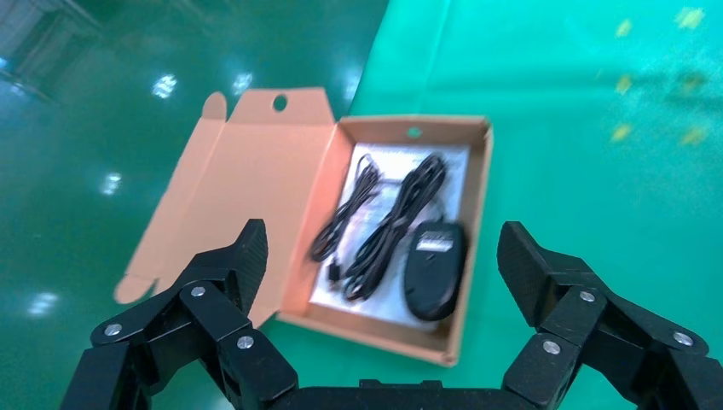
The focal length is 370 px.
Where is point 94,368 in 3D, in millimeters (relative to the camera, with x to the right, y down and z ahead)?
(-58, 35, 80)

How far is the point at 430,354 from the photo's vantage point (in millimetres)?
319

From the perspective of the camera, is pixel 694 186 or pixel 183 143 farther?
pixel 183 143

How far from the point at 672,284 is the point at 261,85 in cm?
55.3

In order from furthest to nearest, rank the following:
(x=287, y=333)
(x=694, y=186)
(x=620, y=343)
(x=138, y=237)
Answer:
1. (x=138, y=237)
2. (x=287, y=333)
3. (x=694, y=186)
4. (x=620, y=343)

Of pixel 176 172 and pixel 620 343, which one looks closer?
pixel 620 343

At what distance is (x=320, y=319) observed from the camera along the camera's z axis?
1.296ft

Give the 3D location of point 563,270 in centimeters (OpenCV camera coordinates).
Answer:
(6.6, 2.0, 12.0)

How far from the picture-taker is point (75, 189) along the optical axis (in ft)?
2.198

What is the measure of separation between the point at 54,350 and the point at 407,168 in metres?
0.576

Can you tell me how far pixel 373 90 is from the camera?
484mm

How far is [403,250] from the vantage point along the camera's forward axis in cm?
38.8

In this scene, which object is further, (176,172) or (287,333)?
(176,172)

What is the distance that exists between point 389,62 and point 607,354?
45.5 cm

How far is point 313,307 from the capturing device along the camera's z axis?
0.407 metres

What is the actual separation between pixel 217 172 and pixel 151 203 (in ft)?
0.429

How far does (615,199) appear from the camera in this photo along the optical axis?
33.0 centimetres

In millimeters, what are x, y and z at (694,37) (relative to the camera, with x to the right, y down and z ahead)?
(318, -165, 353)

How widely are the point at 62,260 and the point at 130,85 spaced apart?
351 mm

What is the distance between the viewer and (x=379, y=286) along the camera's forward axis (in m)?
0.385

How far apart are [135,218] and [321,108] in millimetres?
341

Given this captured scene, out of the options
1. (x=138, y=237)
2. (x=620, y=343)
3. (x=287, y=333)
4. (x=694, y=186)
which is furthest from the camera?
(x=138, y=237)

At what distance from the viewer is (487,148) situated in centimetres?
37.3
